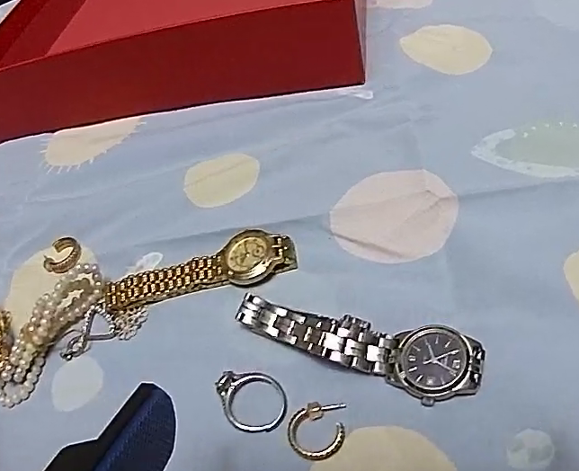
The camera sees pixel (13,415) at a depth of 192 mm.
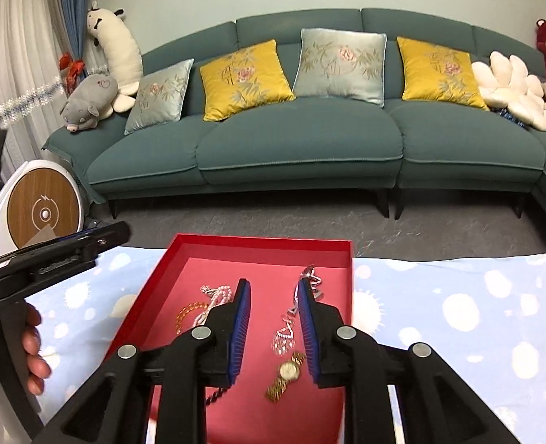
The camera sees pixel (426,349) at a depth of 63 mm.
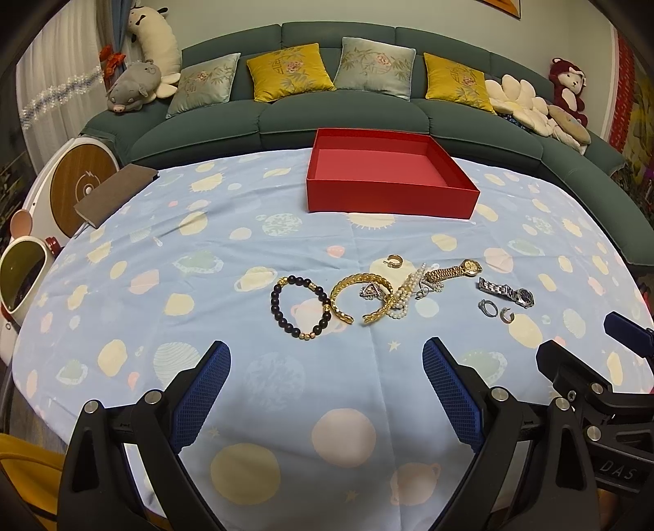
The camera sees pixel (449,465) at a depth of 133 mm.
